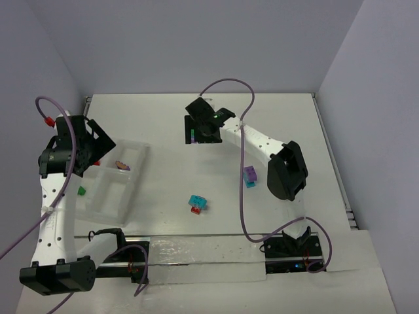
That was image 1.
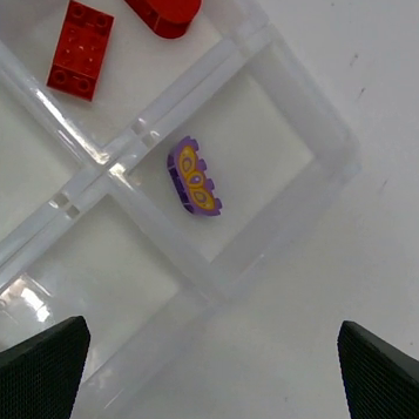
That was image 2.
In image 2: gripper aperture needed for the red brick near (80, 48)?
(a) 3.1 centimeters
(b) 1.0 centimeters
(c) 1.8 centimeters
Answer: a
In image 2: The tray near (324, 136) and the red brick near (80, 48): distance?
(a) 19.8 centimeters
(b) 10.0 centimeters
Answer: a
